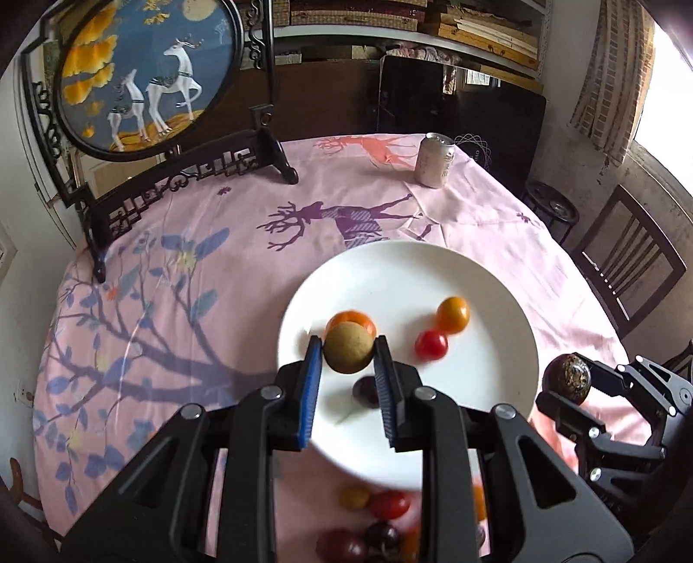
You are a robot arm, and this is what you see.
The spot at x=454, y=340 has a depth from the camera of 25.4 centimeters.
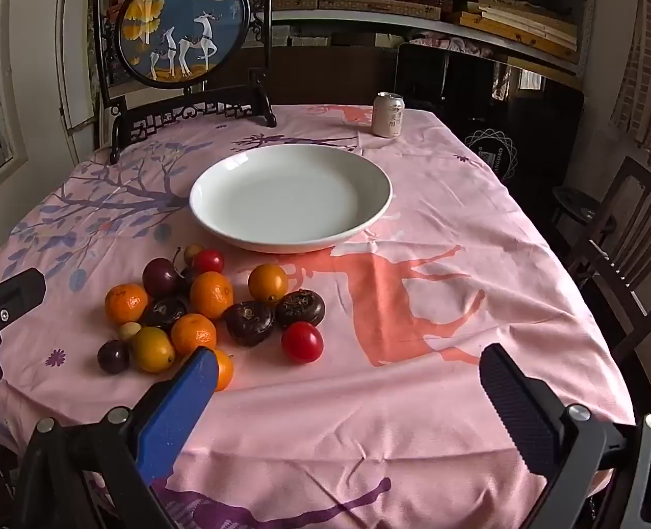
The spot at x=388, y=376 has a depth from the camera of 21.4 centimeters.
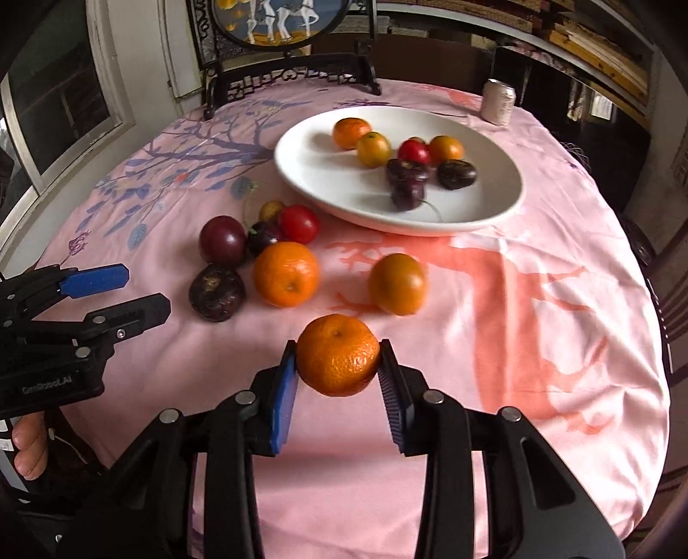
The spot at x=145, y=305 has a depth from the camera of 11.4 centimeters.
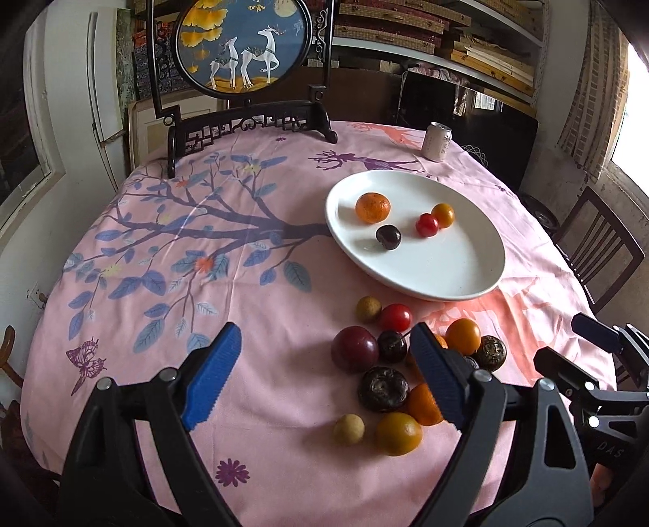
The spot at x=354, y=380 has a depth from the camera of 19.3 centimeters.
